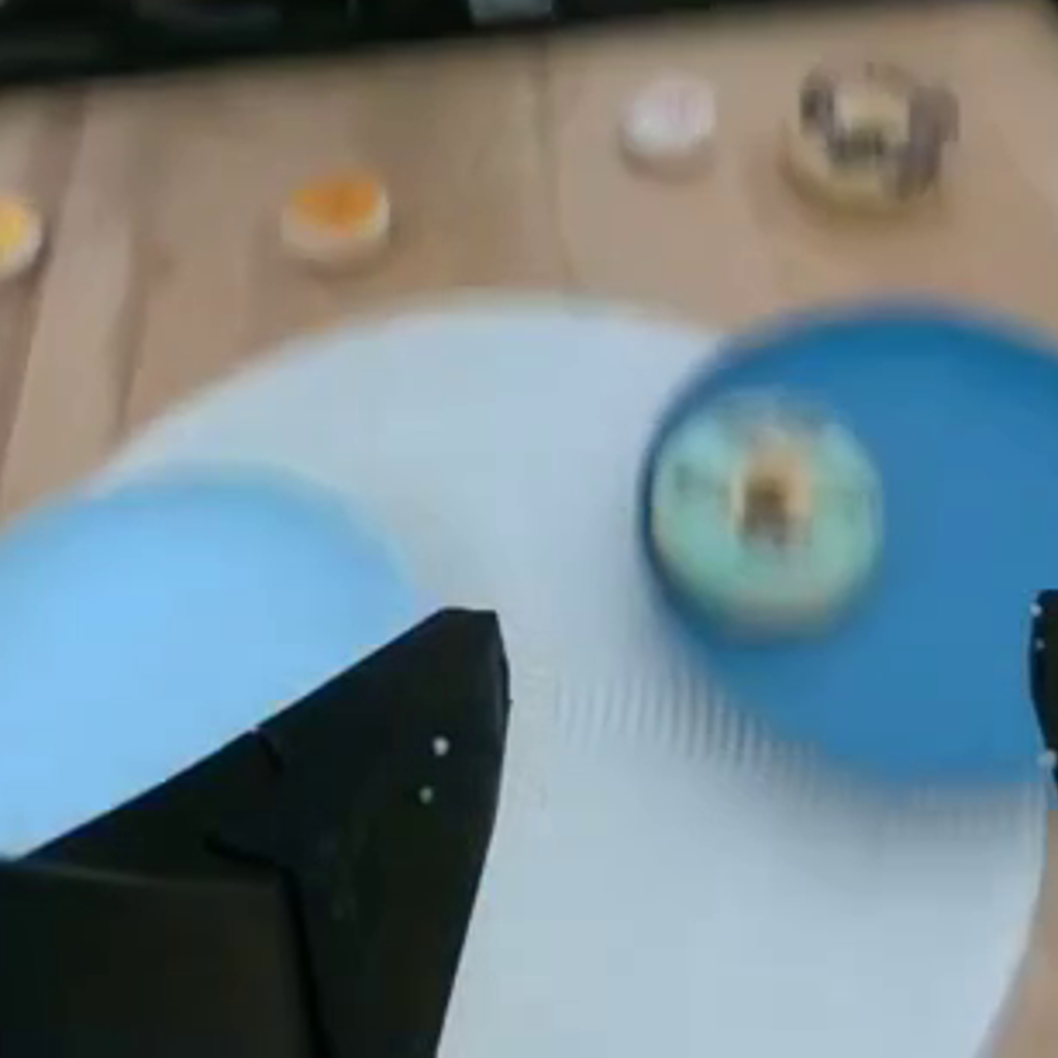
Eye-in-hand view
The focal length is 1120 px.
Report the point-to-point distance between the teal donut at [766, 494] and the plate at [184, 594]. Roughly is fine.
0.21 metres.
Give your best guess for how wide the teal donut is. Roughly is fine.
0.08 metres.
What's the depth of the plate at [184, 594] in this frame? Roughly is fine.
0.40 metres.
